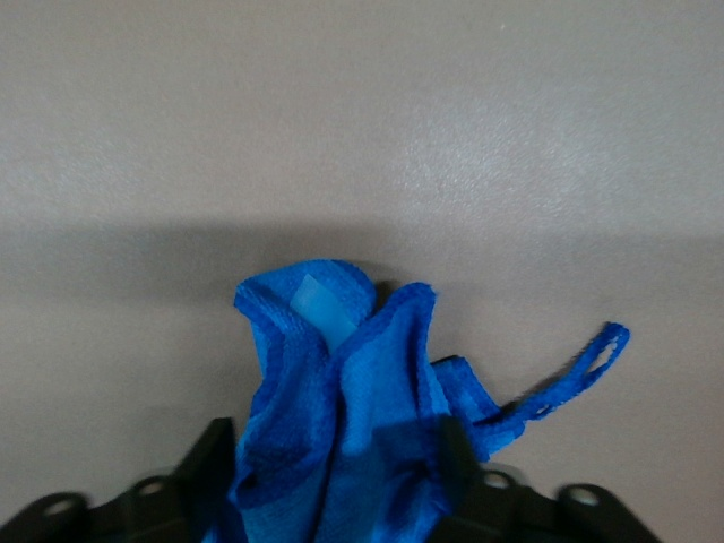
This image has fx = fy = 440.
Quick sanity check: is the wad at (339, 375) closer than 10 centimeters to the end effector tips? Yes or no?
Yes
